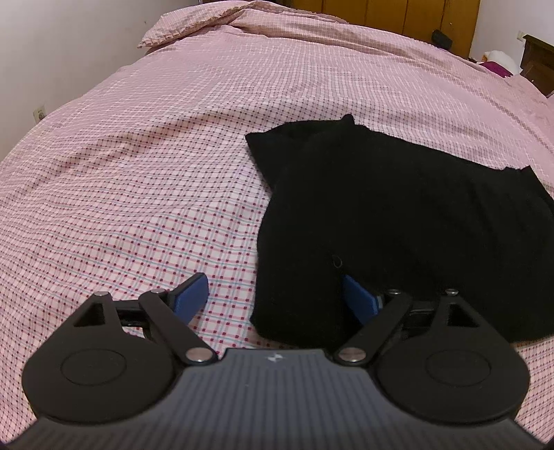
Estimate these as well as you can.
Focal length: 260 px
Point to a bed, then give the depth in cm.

column 138, row 172, 22cm

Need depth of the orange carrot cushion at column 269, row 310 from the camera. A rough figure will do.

no orange carrot cushion in this image

